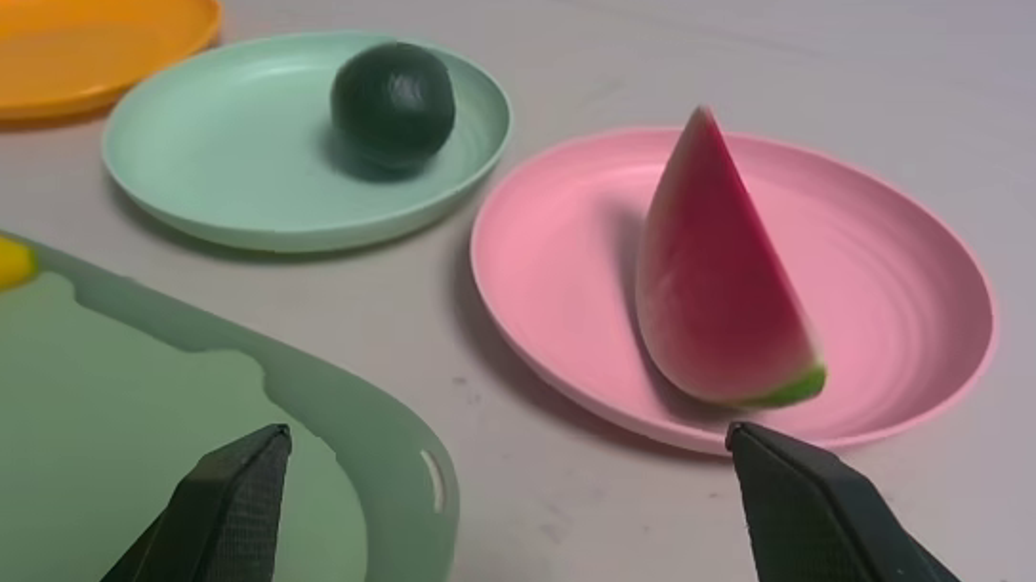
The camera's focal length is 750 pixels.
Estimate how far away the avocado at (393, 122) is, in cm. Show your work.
Real size: about 5.6 cm
Edge pixels: (393, 44), (393, 168)
Apparent size = 168 - 44 = 124 px
Depth = focal length * real size / apparent size = 750 * 5.6 / 124 = 33.9 cm
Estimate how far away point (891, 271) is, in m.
0.307
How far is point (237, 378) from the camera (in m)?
0.279
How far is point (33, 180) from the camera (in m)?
0.369
